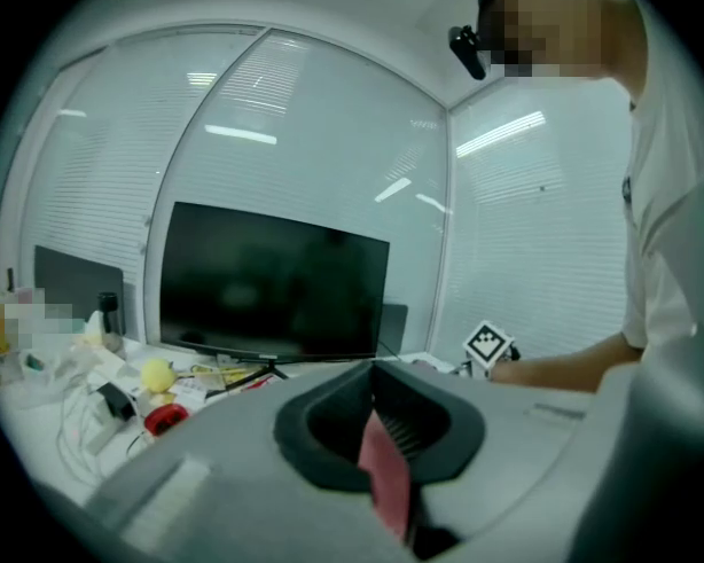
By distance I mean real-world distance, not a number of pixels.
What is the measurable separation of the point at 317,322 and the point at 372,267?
228 mm

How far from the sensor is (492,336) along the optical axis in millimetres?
244

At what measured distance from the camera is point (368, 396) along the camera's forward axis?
9.6 cm

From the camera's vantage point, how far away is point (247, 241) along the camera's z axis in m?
0.407

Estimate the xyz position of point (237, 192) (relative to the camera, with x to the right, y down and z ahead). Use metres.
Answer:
(-0.411, -0.314, 0.520)

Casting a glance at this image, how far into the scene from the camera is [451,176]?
0.848 meters

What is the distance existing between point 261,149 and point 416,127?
851 mm

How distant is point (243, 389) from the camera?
0.412 metres

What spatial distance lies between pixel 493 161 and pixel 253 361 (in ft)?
4.588

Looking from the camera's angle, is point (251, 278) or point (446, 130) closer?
point (251, 278)

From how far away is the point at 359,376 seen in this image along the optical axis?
9.1 cm

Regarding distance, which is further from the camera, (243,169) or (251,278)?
(243,169)

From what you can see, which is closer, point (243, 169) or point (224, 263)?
point (224, 263)

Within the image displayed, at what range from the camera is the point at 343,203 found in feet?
2.178

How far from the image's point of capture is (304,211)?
614 millimetres

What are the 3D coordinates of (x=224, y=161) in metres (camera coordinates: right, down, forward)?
(-0.478, -0.435, 0.482)

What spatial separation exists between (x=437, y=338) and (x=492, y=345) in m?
0.717

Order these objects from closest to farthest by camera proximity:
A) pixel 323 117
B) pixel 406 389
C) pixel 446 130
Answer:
pixel 406 389, pixel 323 117, pixel 446 130

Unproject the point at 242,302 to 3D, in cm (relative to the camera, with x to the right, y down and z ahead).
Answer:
(-28.4, 5.4, 41.2)

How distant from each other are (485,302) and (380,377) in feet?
2.687

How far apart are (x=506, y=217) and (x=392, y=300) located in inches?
26.22

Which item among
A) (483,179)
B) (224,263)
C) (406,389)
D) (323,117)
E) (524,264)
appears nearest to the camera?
(406,389)

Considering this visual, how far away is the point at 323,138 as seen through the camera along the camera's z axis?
600 millimetres
